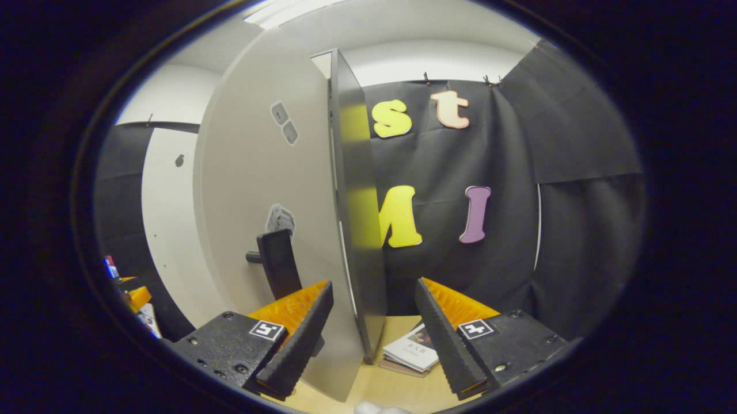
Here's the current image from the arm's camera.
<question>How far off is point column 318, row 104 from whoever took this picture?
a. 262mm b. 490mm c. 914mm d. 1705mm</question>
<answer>a</answer>
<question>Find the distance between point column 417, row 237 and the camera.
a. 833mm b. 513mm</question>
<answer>a</answer>
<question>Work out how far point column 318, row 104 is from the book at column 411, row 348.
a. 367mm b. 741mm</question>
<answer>b</answer>
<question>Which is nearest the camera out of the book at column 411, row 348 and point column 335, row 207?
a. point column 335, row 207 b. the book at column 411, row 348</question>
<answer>a</answer>
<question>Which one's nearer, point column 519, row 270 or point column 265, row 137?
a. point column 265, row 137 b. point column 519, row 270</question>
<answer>a</answer>
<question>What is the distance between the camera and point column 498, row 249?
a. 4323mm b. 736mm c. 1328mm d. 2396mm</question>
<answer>b</answer>
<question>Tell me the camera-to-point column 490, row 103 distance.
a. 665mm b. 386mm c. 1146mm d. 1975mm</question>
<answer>a</answer>
